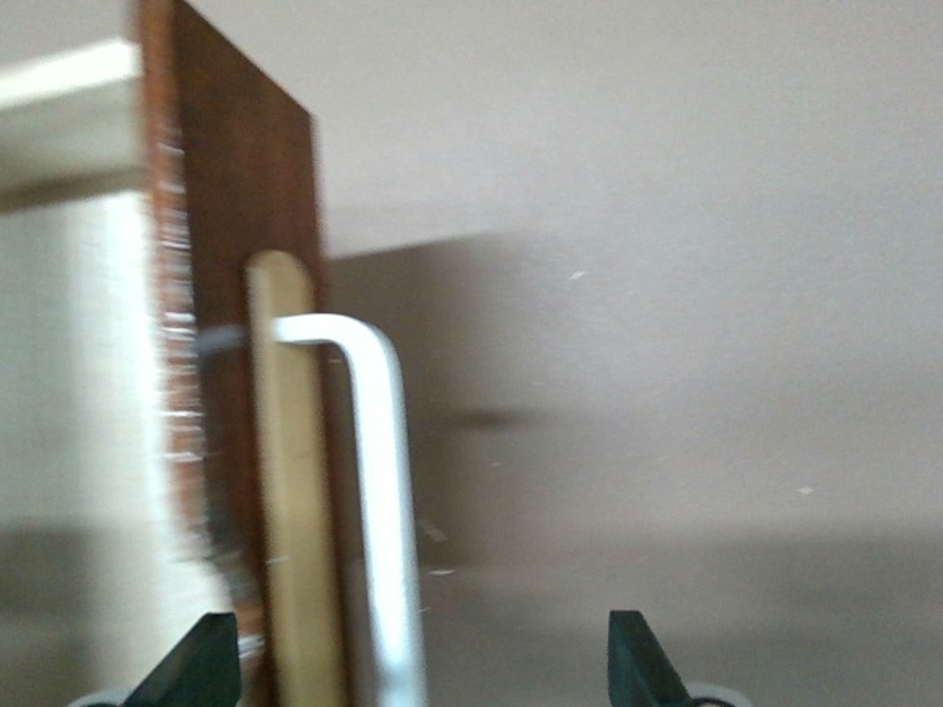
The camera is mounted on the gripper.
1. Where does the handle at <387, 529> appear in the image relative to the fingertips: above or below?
The handle at <387, 529> appears above the fingertips in the image.
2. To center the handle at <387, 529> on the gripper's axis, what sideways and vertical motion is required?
The sideways and vertical offset from the gripper's axis to the handle at <387, 529> is 10 mm left and 27 mm up.
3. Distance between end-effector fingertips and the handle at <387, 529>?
The handle at <387, 529> lies roughly 29 mm from the fingertips.
